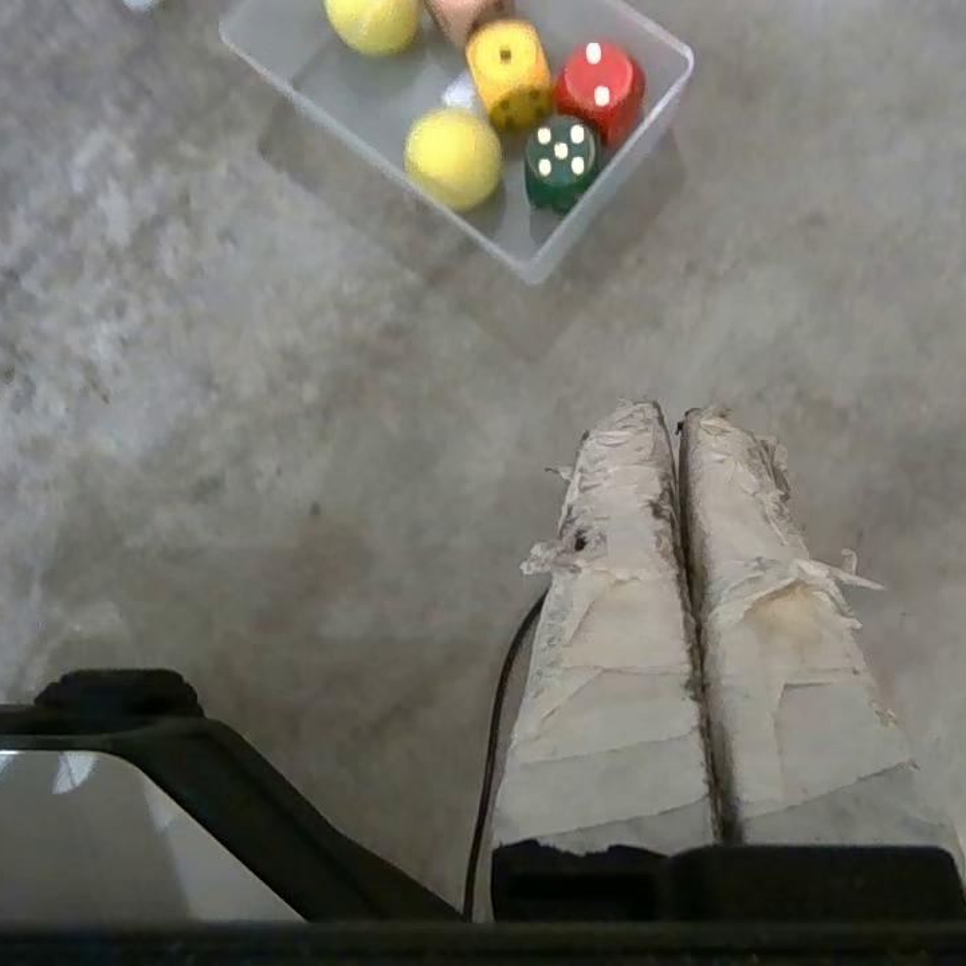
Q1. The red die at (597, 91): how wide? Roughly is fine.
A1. About 6 cm.

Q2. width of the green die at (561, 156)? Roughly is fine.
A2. About 5 cm.

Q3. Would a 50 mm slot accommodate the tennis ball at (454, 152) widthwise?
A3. No.

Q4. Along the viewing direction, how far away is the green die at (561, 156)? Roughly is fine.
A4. About 55 cm.

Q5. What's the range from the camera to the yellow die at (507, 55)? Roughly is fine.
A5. About 56 cm.

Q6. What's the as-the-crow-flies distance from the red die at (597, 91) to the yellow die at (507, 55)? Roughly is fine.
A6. About 6 cm.

